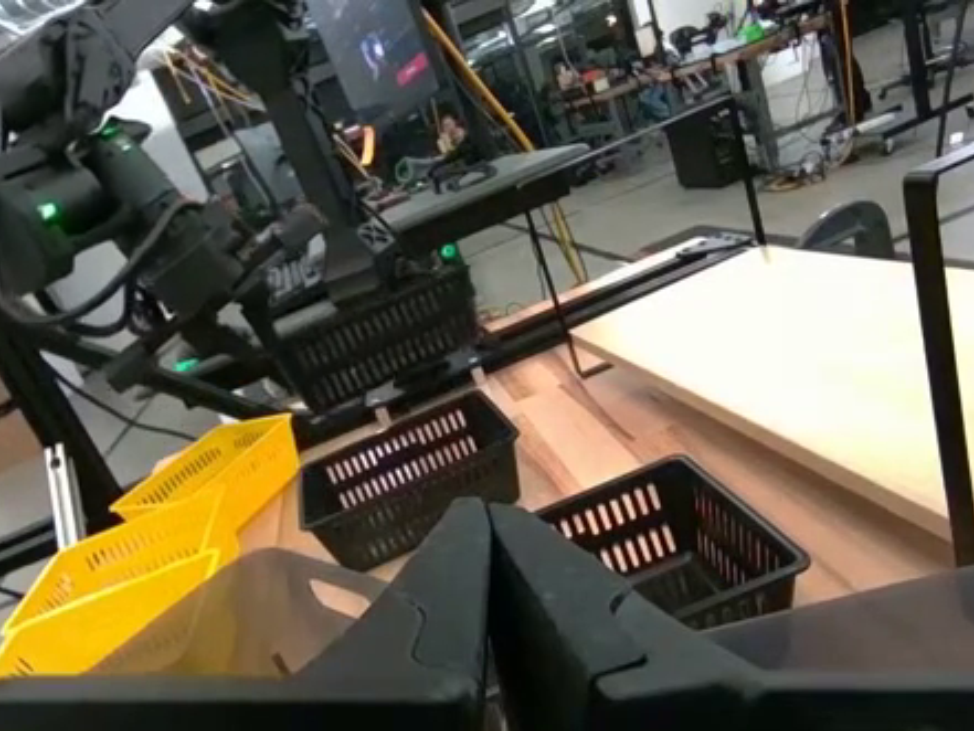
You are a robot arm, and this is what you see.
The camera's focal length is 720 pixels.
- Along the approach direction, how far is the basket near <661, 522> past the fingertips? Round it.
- About 23 cm.
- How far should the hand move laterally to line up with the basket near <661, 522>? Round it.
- Right by 11 cm.
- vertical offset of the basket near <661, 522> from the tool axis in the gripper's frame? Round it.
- Down by 13 cm.
